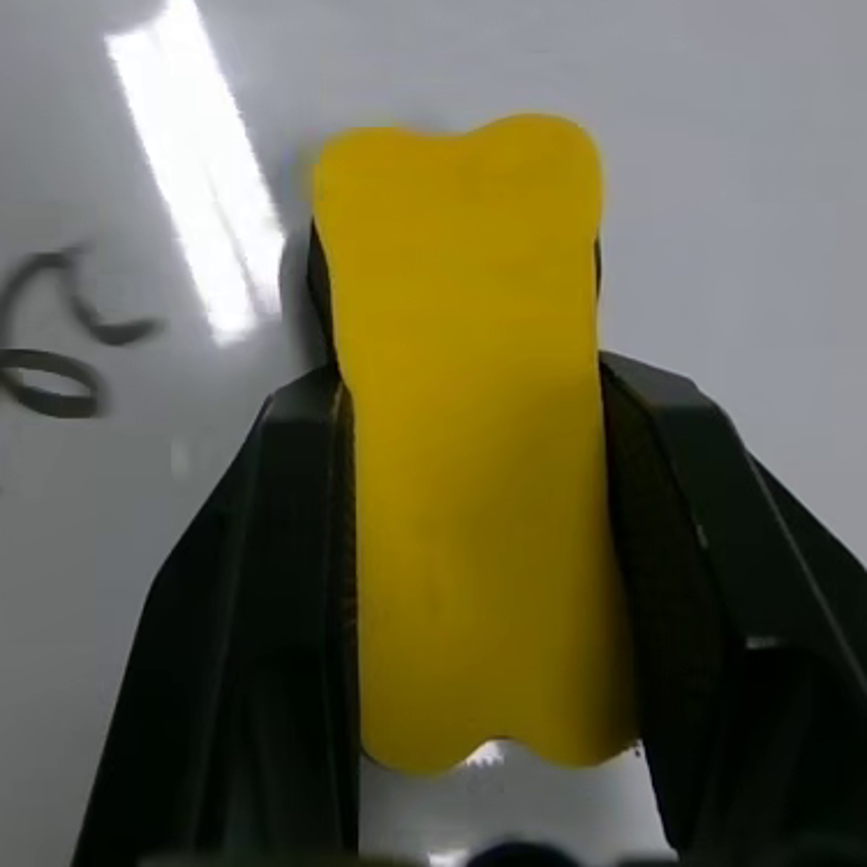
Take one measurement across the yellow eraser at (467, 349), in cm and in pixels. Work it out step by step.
Physical span ≈ 6.1 cm
Edges: (454, 135), (492, 737)
Apparent span = √((492 − 454)² + (737 − 135)²) = 603 px
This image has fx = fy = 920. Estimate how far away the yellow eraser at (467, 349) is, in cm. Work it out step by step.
Depth = focal length × physical span ÷ apparent span = 920 × 6.1 ÷ 603 = 9.3 cm
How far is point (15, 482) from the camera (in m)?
0.101
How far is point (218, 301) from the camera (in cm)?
11.2
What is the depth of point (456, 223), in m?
0.097
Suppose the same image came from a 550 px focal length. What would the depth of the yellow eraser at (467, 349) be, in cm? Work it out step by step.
Depth = focal length × physical span ÷ apparent span = 550 × 6.1 ÷ 603 = 5.6 cm
